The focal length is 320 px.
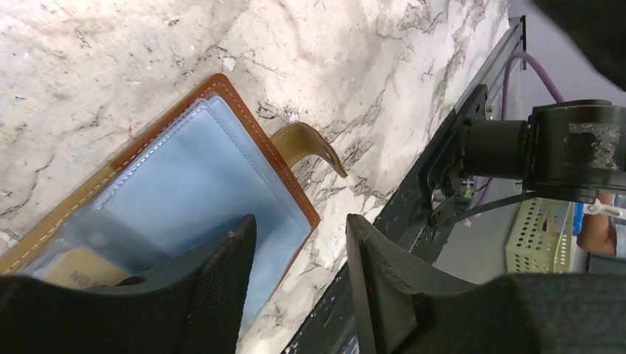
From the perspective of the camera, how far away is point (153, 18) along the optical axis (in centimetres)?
11.7

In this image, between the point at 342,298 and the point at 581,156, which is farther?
the point at 581,156

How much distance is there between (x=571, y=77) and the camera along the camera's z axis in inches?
20.25

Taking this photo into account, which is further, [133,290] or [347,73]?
[347,73]

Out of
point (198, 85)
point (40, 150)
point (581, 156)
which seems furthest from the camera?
point (581, 156)

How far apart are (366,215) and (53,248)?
0.188m

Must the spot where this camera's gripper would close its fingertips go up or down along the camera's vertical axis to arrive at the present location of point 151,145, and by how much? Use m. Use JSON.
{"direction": "up", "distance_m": 0.031}

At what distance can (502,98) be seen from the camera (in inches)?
18.90

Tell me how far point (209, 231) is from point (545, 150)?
0.297 meters

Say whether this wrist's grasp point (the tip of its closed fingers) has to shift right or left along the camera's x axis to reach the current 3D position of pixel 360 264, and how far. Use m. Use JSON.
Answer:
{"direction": "right", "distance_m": 0.020}

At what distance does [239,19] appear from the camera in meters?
0.143

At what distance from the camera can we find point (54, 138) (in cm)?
9.9

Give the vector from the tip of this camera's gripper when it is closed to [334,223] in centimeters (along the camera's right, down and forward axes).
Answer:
(2.0, 1.0, 6.5)

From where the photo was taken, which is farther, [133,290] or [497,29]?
[497,29]

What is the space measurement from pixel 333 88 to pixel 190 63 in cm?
9.2

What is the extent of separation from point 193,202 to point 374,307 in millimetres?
81

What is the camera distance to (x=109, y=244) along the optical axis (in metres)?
0.105

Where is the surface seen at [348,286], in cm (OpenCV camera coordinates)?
(2.3, 7.8, 23.5)

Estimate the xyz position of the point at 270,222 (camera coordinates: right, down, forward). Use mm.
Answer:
(-22, 20, 157)

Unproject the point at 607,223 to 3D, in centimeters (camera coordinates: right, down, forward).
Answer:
(102.0, 14.9, 110.7)

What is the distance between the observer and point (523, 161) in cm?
30.8

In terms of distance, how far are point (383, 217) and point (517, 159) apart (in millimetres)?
158

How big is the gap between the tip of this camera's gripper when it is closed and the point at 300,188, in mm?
34

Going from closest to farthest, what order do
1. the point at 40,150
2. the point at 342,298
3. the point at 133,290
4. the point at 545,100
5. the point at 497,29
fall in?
1. the point at 133,290
2. the point at 40,150
3. the point at 342,298
4. the point at 497,29
5. the point at 545,100

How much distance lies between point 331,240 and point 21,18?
176 millimetres

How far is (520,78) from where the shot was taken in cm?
54.0

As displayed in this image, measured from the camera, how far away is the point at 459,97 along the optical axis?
0.361 m
